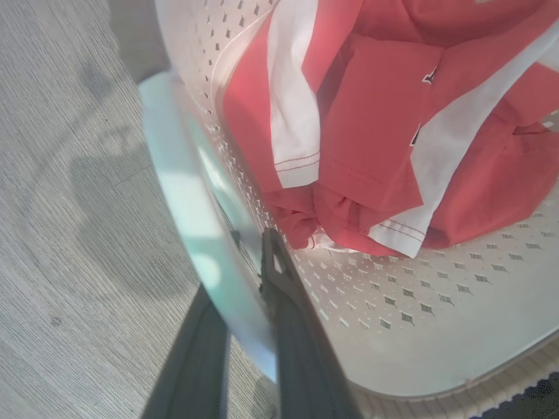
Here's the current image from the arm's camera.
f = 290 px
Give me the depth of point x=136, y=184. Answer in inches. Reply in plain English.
Along the camera's viewing axis, point x=136, y=184 is 9.2 inches out.

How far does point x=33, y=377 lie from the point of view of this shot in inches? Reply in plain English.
From where the picture was taken, point x=33, y=377 is about 10.5 inches away.

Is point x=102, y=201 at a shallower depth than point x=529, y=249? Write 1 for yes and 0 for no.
0

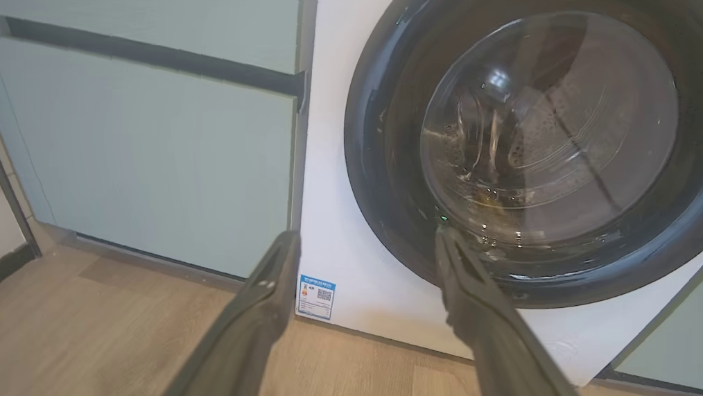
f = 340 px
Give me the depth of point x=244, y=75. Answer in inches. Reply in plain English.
Along the camera's viewing axis, point x=244, y=75 is 17.7 inches out.

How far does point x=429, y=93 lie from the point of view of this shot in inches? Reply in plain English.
From where the picture was taken, point x=429, y=93 is about 15.8 inches away.

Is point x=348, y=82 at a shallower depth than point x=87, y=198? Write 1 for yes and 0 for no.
1

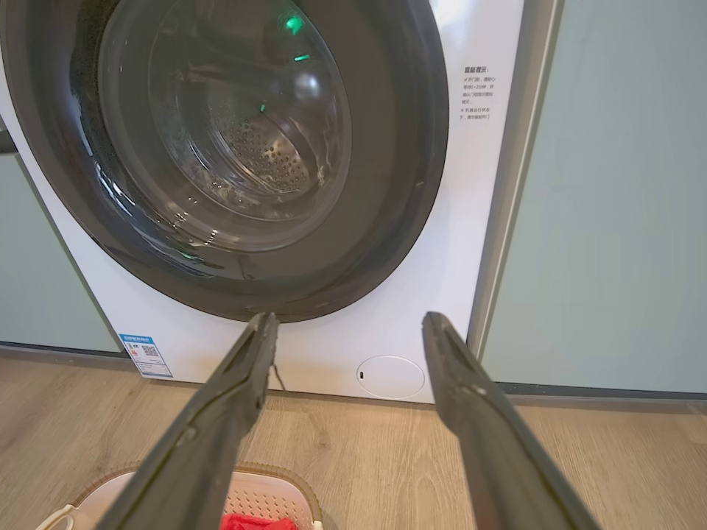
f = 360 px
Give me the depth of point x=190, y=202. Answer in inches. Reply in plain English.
Along the camera's viewing axis, point x=190, y=202 is 18.9 inches out.

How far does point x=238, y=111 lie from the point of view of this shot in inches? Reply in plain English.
From where the picture was taken, point x=238, y=111 is about 16.3 inches away.

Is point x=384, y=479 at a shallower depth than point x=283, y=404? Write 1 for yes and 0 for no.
1

